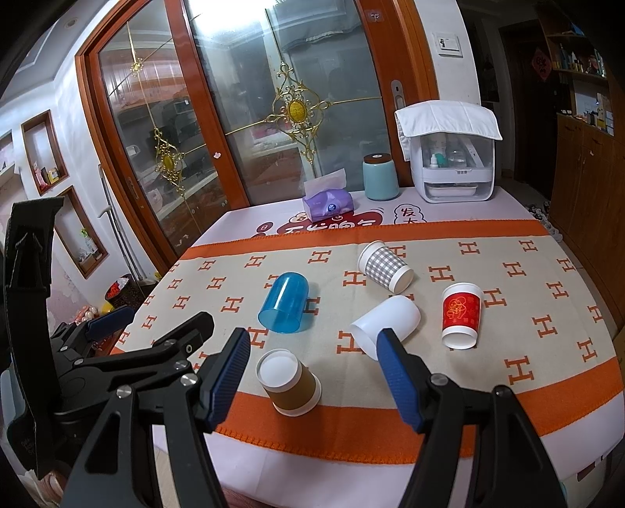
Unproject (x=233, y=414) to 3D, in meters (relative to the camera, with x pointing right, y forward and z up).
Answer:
(-0.121, 0.299, -0.219)

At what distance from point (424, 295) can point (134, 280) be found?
169.6 cm

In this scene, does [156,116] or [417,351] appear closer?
[417,351]

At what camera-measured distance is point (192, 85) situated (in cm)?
62.8

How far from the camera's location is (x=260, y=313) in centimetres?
38.3

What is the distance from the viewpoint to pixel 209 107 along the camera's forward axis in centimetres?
69.4

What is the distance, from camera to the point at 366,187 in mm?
723

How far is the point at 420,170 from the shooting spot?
582 millimetres

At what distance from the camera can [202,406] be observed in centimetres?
6.6

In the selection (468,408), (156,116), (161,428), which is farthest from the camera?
(156,116)

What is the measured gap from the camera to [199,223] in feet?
4.170

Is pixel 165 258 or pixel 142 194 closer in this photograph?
pixel 142 194

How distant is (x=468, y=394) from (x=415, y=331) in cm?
30.2

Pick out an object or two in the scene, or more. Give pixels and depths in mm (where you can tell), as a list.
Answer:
- blue plastic cup (283, 303): 383 mm
- grey checked cup (385, 267): 396 mm
- brown paper cup (289, 381): 244 mm
- red cup (461, 314): 276 mm
- white cup (386, 323)

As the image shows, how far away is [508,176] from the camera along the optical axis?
83.66 inches

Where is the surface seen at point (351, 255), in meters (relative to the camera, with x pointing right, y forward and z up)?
(0.085, 0.533, 0.031)

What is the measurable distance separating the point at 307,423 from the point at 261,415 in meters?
0.070

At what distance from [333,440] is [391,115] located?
86.1cm
